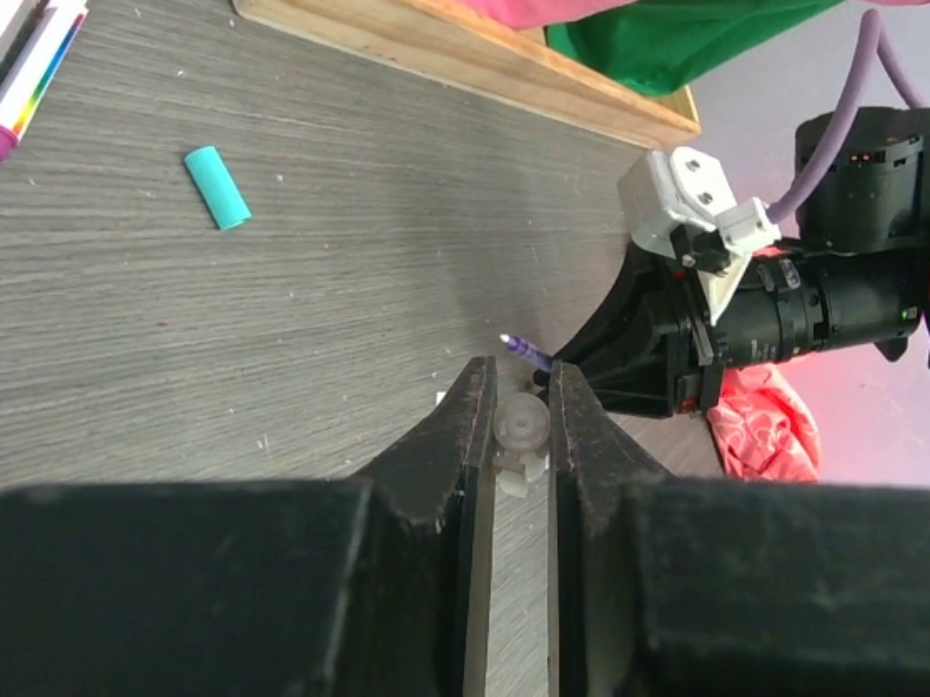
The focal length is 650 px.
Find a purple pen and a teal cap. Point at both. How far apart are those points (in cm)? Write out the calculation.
Purple pen: at (523, 348), depth: about 39.3 cm
Teal cap: at (205, 165), depth: about 24.2 cm
Gap in the image plane: about 14.2 cm
Depth gap = 39.3 - 24.2 = 15.1 cm
Distance = sqrt(gap in the image plane^2 + depth gap^2) = sqrt(14.2^2 + 15.1^2) = 20.7 cm
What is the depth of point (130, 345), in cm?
21.1
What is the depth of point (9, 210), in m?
0.191
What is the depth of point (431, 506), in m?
0.068
